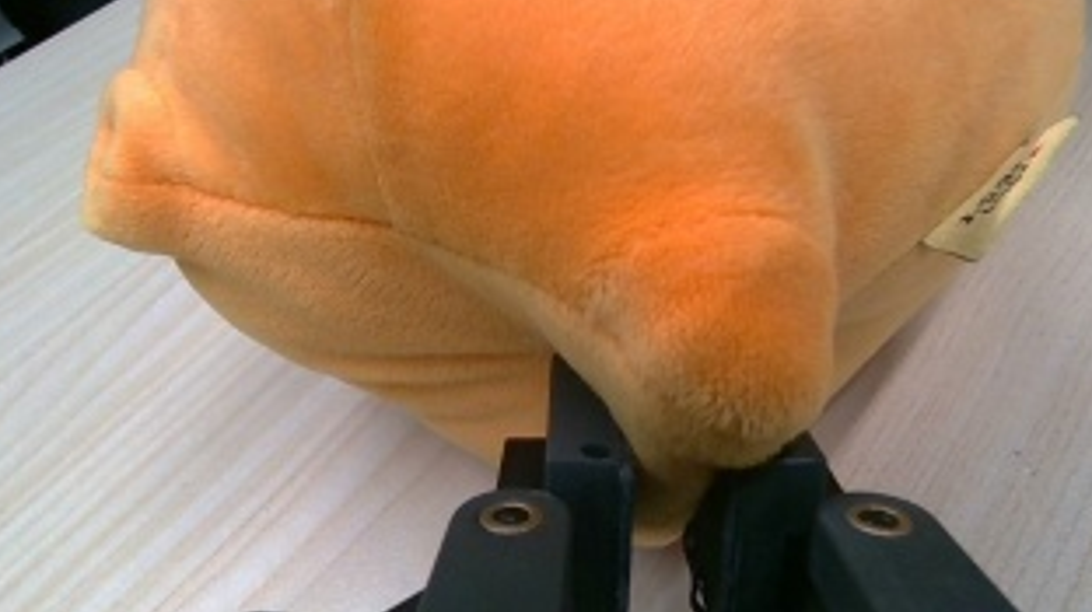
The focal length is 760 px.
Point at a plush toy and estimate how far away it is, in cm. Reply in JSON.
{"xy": [642, 159], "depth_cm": 8.1}
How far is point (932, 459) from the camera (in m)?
0.12
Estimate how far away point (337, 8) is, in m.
0.09
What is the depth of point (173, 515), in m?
0.15
